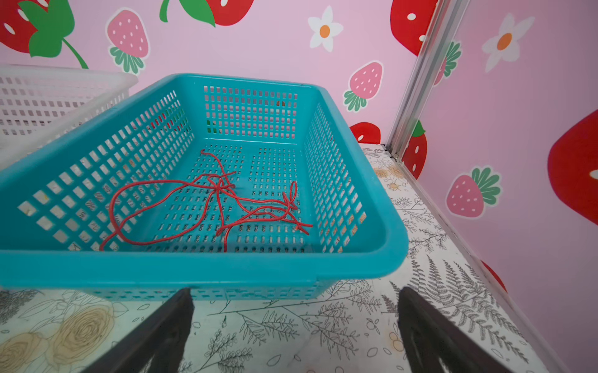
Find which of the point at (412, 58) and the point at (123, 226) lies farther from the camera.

the point at (412, 58)

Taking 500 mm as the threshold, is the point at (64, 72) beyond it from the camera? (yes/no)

no

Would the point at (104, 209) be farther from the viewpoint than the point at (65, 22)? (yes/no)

no

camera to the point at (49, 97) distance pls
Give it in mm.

315 mm

